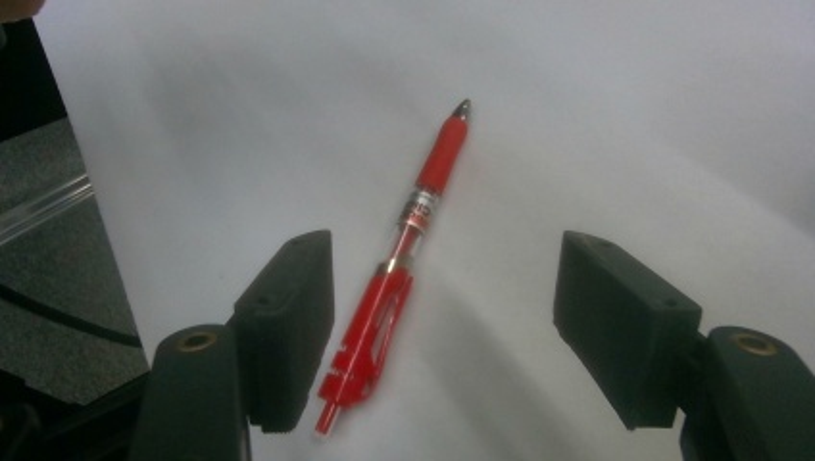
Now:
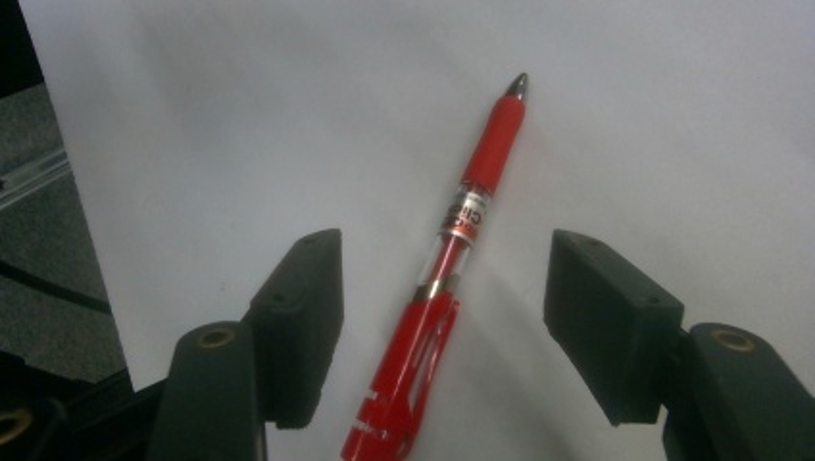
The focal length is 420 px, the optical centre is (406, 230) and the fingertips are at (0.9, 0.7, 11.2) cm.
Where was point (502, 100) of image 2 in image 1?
[449, 120]
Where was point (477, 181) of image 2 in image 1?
[428, 183]
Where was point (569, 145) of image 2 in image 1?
[505, 155]
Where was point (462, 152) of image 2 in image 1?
[415, 163]
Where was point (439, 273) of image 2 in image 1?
[395, 253]
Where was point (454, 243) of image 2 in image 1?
[408, 231]
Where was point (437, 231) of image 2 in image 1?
[394, 223]
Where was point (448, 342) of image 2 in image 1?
[404, 312]
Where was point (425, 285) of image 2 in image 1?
[385, 262]
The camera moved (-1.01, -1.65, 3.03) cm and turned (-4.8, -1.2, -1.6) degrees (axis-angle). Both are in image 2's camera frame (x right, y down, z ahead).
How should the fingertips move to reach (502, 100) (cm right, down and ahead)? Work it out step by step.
Same point in image 1: (449, 120)
Lens distortion: small
With the camera's turn undone = (449, 120) rotated by (4.8, 1.2, 1.6) degrees = (463, 83)
Shift in x = 463 - 502 = -39 px
Pixels from centre = 463 - 406 = 57 px
Depth = (focal length × move right - pixels from centre × move ahead) / shift = (420 × (-1.01) - 57 × 3.03) / (-39) = (-424.2 - 172.71) / (-39) = -596.91 / (-39) = 15.3 cm
Right of the camera = (x - centre x) × depth / focal length = (502 - 406) × 15.3 / 420 = 3.5 cm
Down from the camera = (y - centre y) × depth / focal length = (100 - 230) × 15.3 / 420 = -4.7 cm
Offset = (right, down, depth) - fingertips = (3.5, -4.7, 15.3) - (0.9, 0.7, 11.2) = (2.6, -5.4, 4.1) cm
If I closed now, would that point be between the fingertips? no
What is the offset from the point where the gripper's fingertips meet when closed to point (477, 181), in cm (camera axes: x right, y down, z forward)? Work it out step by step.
Same point in image 1: (428, 183)
Lens distortion: small
With the camera's turn undone = (428, 183) rotated by (4.8, 1.2, 1.6) degrees = (439, 148)
Shift in x = 439 - 477 = -38 px
Pixels from centre = 439 - 406 = 33 px
Depth = (focal length × move right - pixels from centre × move ahead) / shift = (420 × (-1.01) - 33 × 3.03) / (-38) = (-424.2 - 99.99) / (-38) = -524.19 / (-38) = 13.8 cm
Right of the camera = (x - centre x) × depth / focal length = (477 - 406) × 13.8 / 420 = 2.3 cm
Down from the camera = (y - centre y) × depth / focal length = (181 - 230) × 13.8 / 420 = -1.6 cm
Offset = (right, down, depth) - fingertips = (2.3, -1.6, 13.8) - (0.9, 0.7, 11.2) = (1.4, -2.3, 2.6) cm
If I closed now, would that point be between the fingertips? no
